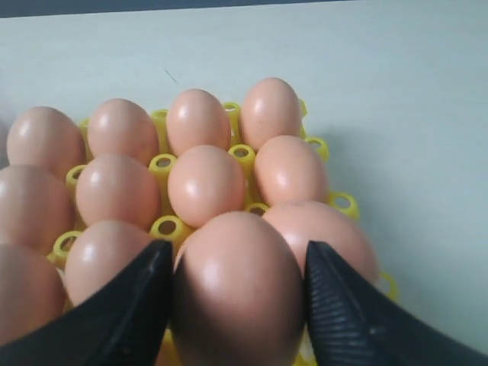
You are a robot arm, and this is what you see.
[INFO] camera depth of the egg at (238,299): 10 centimeters.
